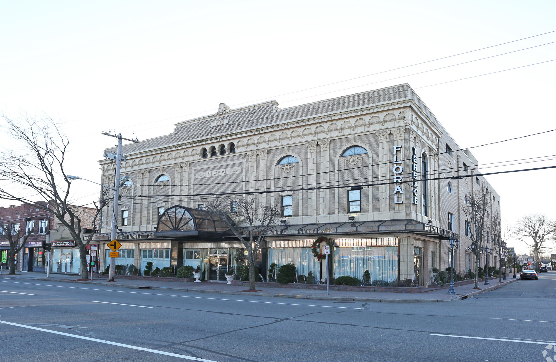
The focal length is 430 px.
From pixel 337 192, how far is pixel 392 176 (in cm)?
370

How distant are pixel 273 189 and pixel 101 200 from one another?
15.4 m

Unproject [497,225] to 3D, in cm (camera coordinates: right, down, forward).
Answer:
(2397, 491, 4701)

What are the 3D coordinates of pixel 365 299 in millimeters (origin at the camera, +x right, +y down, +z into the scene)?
(4188, 5657, 20583)

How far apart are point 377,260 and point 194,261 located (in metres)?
15.0

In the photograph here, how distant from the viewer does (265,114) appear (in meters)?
32.2

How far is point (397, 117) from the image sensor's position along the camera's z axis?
26.0m

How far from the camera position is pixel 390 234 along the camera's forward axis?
990 inches

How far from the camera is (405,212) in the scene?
81.9ft

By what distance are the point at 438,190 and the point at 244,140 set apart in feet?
48.7

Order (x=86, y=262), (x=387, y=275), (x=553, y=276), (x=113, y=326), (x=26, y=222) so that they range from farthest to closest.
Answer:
(x=553, y=276) > (x=26, y=222) > (x=86, y=262) > (x=387, y=275) > (x=113, y=326)

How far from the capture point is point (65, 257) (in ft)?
149

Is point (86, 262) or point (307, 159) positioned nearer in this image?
point (307, 159)

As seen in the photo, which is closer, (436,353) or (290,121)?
(436,353)

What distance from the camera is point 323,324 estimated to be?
11.7 meters

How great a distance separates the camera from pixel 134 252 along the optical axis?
38.3 metres

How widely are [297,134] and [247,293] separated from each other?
11608 mm

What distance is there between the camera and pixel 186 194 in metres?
30.8

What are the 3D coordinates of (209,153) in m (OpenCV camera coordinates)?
(-5.53, -2.22, 34.80)

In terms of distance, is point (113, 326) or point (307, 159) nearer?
point (113, 326)

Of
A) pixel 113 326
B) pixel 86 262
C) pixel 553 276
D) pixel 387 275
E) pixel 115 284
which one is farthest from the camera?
pixel 553 276

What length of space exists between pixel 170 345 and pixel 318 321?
16.3 feet

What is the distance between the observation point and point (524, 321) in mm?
12079
